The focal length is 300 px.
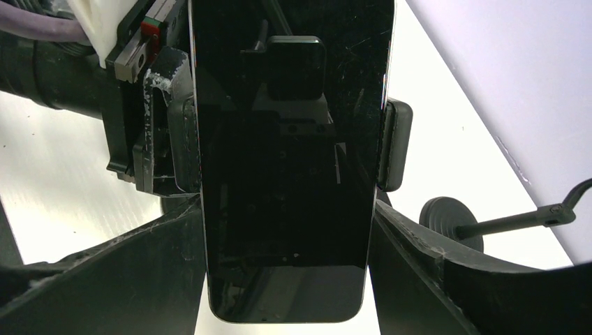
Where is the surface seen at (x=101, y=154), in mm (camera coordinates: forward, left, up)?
(286, 184, 11)

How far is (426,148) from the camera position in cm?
48.7

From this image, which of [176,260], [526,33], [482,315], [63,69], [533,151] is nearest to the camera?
[482,315]

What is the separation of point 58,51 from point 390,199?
0.383 m

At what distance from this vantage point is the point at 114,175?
285 millimetres

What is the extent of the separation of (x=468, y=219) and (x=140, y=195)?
0.439 meters

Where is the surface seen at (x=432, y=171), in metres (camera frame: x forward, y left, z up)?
(0.473, -0.219, -0.008)

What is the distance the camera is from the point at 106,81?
0.133 meters

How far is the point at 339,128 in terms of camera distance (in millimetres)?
105

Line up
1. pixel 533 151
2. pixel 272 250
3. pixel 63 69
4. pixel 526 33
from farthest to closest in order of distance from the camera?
pixel 533 151 > pixel 526 33 > pixel 63 69 > pixel 272 250

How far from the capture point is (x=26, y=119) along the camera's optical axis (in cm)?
27.1

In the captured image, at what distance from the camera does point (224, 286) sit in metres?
0.120

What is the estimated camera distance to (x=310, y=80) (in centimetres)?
10.0

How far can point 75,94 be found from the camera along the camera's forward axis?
0.147 m

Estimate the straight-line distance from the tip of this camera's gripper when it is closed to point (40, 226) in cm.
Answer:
23.4

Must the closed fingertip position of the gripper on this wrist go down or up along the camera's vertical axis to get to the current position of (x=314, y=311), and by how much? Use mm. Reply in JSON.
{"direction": "down", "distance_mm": 43}

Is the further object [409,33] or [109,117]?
[409,33]

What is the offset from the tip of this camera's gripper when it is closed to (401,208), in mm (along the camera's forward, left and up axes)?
(270, -152, -41)

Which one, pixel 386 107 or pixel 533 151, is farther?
pixel 533 151

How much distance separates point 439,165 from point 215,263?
456 mm

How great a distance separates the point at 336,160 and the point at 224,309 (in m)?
0.076

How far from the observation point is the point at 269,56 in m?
0.097

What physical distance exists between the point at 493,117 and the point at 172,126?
25.60 inches

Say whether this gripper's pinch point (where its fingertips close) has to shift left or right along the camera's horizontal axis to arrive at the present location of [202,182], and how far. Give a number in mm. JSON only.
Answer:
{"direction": "left", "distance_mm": 31}

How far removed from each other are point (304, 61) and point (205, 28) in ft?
0.108

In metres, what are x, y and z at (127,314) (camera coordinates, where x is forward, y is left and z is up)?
(0.069, 0.039, -0.034)

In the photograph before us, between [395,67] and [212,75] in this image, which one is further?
[395,67]
